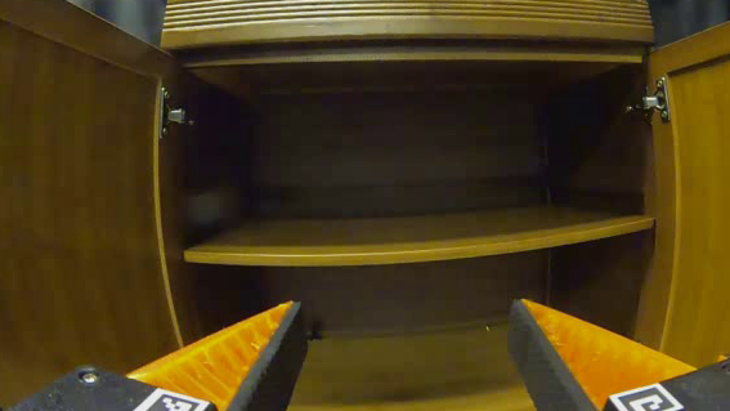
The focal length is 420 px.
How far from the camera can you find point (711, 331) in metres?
0.301

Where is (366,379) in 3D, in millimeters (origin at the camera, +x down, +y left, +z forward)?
(317, 4, 604)

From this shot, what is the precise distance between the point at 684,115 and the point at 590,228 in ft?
0.574

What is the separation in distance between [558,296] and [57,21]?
0.874 metres

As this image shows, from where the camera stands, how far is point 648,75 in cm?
37.3

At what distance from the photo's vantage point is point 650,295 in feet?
1.365

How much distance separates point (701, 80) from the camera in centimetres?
29.0

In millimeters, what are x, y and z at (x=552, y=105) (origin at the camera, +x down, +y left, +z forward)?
(-196, -342, 669)

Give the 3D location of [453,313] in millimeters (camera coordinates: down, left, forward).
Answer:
(255, -172, 798)

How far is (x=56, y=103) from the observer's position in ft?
0.706

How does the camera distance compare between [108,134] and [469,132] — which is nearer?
[108,134]

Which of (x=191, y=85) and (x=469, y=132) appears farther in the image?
(x=469, y=132)

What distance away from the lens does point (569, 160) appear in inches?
25.00

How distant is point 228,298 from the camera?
0.545 m

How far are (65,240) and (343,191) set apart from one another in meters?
0.548

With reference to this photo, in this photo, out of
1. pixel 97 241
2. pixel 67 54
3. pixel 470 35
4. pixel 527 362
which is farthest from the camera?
pixel 470 35

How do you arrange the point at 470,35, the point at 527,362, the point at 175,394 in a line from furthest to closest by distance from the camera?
1. the point at 470,35
2. the point at 527,362
3. the point at 175,394

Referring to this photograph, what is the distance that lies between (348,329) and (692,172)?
69.4 centimetres

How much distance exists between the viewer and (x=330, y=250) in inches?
16.41

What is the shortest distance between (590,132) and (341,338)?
0.633 metres

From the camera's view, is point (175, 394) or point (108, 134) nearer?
point (175, 394)

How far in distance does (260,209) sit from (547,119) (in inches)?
22.75

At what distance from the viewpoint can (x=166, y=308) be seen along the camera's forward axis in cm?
37.0
